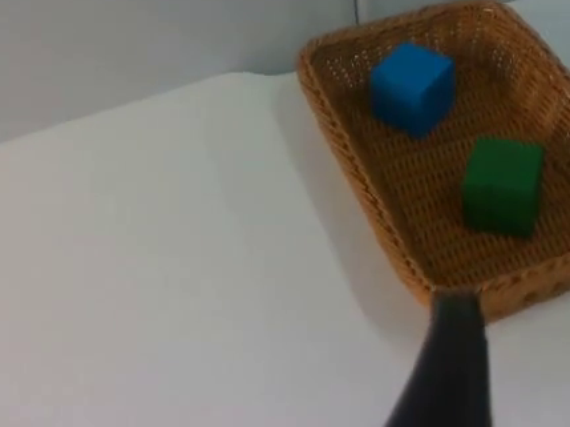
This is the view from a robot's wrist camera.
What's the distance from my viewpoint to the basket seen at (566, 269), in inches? 19.6 in
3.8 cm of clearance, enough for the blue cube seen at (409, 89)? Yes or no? no
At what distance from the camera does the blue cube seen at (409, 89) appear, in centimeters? 63.1 cm
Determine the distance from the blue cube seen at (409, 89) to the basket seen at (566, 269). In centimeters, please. 19.9 cm
